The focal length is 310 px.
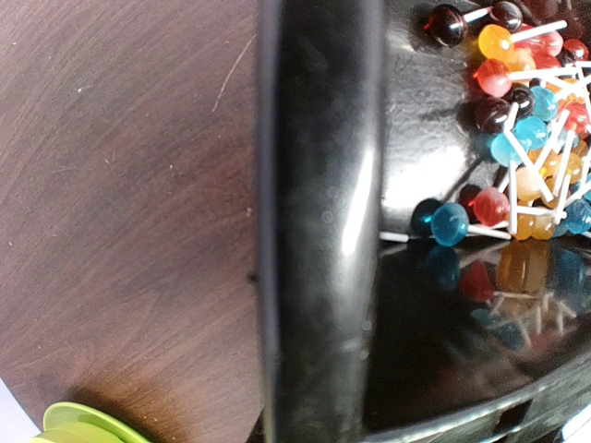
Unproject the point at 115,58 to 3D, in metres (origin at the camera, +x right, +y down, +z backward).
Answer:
(-0.114, -0.105, -0.146)

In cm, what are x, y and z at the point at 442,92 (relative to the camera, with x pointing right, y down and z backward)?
(7.2, -7.1, -13.8)

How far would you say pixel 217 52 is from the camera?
0.145 metres

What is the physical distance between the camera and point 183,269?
0.163 meters

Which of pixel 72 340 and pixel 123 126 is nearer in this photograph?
pixel 123 126

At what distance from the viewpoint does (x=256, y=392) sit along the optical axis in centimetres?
17.3

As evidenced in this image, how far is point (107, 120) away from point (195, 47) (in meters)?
0.067

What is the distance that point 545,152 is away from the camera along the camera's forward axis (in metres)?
0.096

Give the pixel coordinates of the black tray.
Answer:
(314, 232)

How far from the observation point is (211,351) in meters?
0.169

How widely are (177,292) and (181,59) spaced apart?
0.432ft

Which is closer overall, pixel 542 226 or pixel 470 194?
pixel 542 226

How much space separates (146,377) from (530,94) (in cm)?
25.9

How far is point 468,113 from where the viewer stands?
139 millimetres

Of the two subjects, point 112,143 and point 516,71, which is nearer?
point 516,71

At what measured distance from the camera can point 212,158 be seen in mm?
154

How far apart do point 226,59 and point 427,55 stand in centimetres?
10.6

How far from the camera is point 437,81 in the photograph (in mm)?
137
